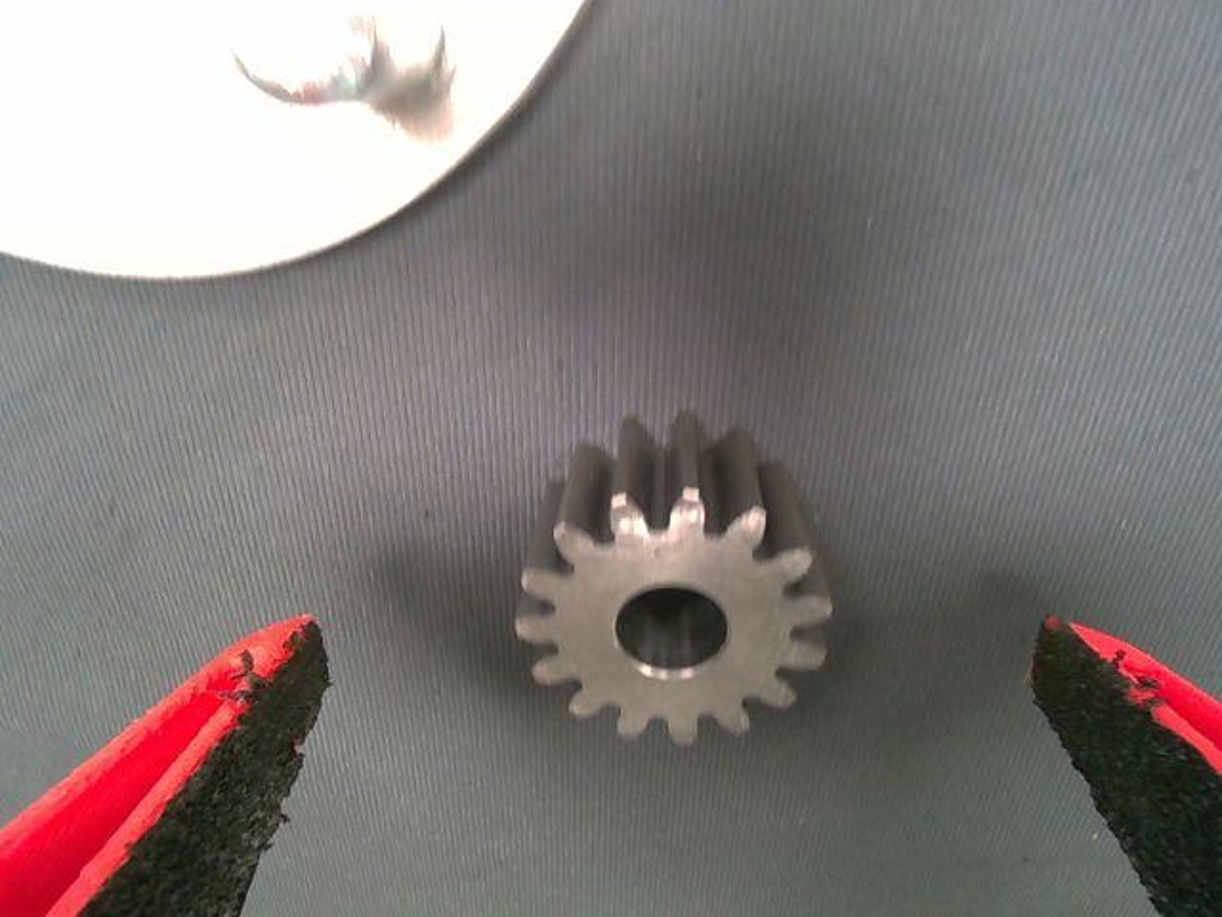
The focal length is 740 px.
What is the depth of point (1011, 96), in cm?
8.9
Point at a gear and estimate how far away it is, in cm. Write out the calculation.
Pixel: (673, 581)
Opposite edges: (527, 557), (829, 598)
Size in the image = √((829 − 527)² + (598 − 557)²) = 305 px
Actual size ≈ 4.0 cm
Distance from the camera = focal length × actual size ÷ size in the image = 740 × 4.0 ÷ 305 = 9.7 cm
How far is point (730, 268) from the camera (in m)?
0.100
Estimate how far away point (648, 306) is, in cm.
10.3
